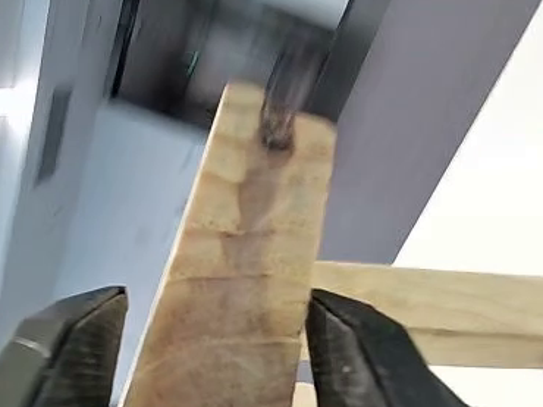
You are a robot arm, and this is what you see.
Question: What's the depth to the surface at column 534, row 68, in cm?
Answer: 31.8 cm

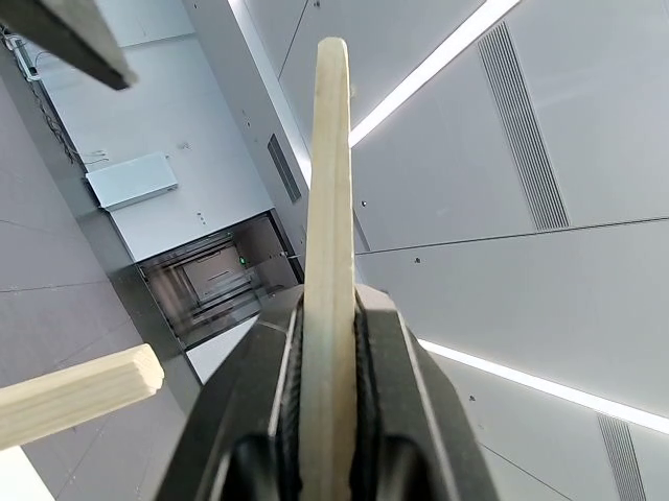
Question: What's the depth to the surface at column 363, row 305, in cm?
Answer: 7.8 cm

